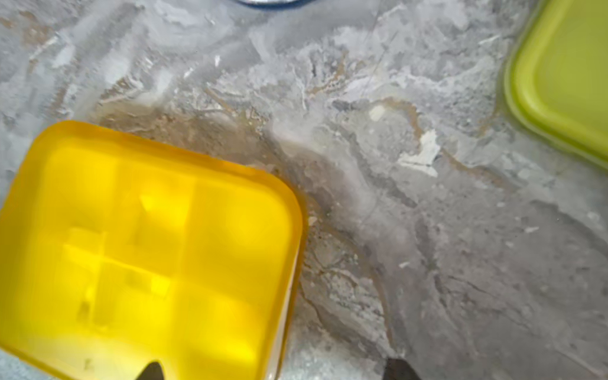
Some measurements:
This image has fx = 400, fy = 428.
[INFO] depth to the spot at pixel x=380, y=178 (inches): 5.2
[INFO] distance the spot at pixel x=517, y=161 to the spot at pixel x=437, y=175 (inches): 0.9
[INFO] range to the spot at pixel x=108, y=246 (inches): 5.0
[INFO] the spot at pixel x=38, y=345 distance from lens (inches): 5.2
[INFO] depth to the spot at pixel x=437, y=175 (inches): 5.1
